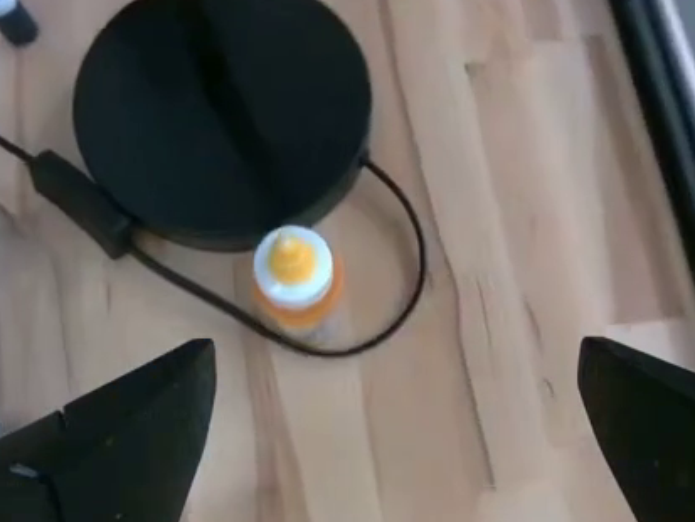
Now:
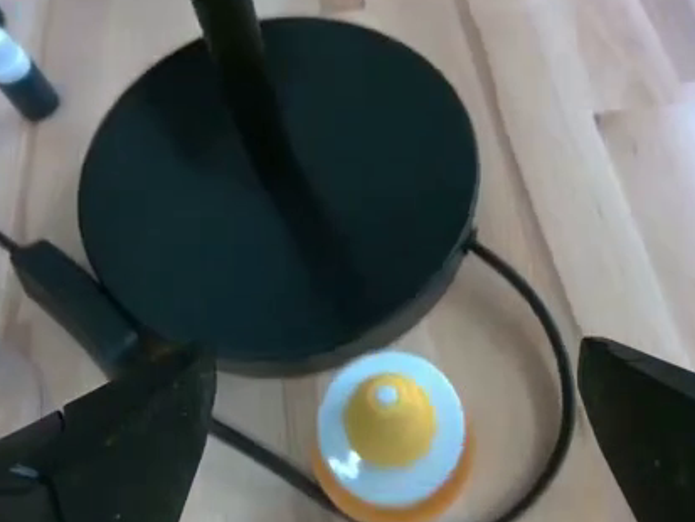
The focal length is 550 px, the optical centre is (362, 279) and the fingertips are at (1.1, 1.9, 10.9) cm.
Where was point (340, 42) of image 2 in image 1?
out of view
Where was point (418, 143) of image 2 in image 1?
[327, 83]
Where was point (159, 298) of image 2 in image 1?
[142, 196]
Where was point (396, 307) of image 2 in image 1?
[309, 204]
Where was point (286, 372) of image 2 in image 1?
[235, 249]
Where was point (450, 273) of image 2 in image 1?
[349, 182]
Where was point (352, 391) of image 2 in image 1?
[271, 244]
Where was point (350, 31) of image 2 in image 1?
out of view
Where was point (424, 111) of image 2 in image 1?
[332, 57]
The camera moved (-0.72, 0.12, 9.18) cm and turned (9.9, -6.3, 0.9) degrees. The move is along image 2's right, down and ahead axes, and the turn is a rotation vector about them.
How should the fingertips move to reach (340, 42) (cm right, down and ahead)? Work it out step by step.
Same point in image 1: out of view, so can't triangulate
Depth ≈ 23.3 cm
Right of the camera = (x − centre x) × depth ÷ focal length = (340 − 362) × 23.3 ÷ 550 = -0.9 cm
Down from the camera = (y − centre y) × depth ÷ focal length = (42 − 279) × 23.3 ÷ 550 = -10.0 cm
Offset = (right, down, depth) − fingertips = (-0.9, -10.0, 23.3) − (1.1, 1.9, 10.9) = (-2.0, -11.9, 12.4) cm
Between the fingers? no
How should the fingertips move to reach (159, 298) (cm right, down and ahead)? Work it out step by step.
Same point in image 1: (142, 196)
Lens distortion: small
Without the rotation = (142, 196) rotated by (-9.9, 6.3, -0.9) degrees = (211, 296)
Disparity in x = 211 − 159 = 52 px
Pixels from centre = 211 − 362 = -151 px
Depth = (focal length × move right − pixels from centre × move ahead) ÷ disparity = (550 × (-0.72) − (-151) × 9.18) ÷ 52 = (-396 − (-1386.18)) ÷ 52 = 990.18 ÷ 52 = 19.0 cm
Right of the camera = (x − centre x) × depth ÷ focal length = (159 − 362) × 19.0 ÷ 550 = -7.0 cm
Down from the camera = (y − centre y) × depth ÷ focal length = (298 − 279) × 19.0 ÷ 550 = 0.7 cm
Offset = (right, down, depth) − fingertips = (-7.0, 0.7, 19.0) − (1.1, 1.9, 10.9) = (-8.1, -1.2, 8.1) cm
Between the fingers? no
